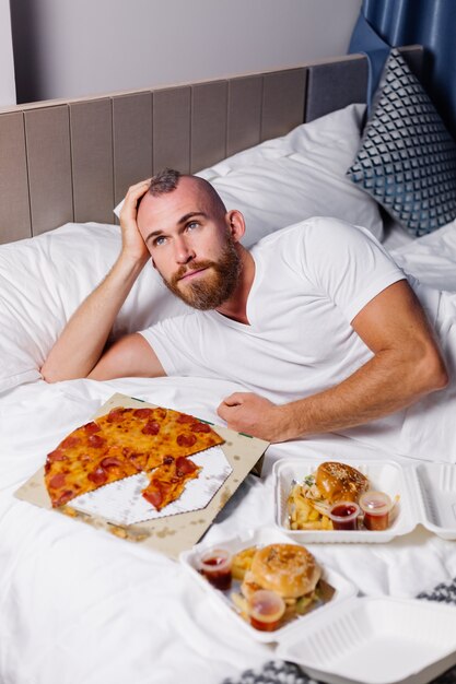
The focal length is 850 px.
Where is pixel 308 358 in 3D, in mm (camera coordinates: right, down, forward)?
(167, 35, 1756)

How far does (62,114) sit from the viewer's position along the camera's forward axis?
2.09m

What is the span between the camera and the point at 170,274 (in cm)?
178

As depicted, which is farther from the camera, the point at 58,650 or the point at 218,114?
the point at 218,114

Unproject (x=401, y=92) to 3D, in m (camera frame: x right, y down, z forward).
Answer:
(0.56, -0.80, 2.72)

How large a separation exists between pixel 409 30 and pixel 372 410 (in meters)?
2.00

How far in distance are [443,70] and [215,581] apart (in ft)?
7.97

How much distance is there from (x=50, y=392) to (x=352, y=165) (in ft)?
4.26

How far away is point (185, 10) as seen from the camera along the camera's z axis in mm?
2510

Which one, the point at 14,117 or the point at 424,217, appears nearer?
the point at 14,117

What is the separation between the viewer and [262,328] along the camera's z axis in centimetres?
179

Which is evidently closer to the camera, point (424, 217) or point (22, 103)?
point (22, 103)

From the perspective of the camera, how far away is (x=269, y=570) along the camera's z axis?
1.20m

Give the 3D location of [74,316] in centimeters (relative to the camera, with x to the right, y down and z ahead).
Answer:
(-34, -6, 192)

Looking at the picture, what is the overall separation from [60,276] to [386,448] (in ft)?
2.75

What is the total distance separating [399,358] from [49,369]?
78 centimetres

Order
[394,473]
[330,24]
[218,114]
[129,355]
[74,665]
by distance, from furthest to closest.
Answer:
1. [330,24]
2. [218,114]
3. [129,355]
4. [394,473]
5. [74,665]

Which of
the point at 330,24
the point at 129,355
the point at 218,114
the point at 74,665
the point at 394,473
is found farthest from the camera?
the point at 330,24

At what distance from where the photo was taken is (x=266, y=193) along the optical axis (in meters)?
2.38

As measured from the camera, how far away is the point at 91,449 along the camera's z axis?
1.50 metres

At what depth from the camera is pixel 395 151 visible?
2631mm

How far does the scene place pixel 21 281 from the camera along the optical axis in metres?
1.91

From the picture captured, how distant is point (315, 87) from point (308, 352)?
130cm
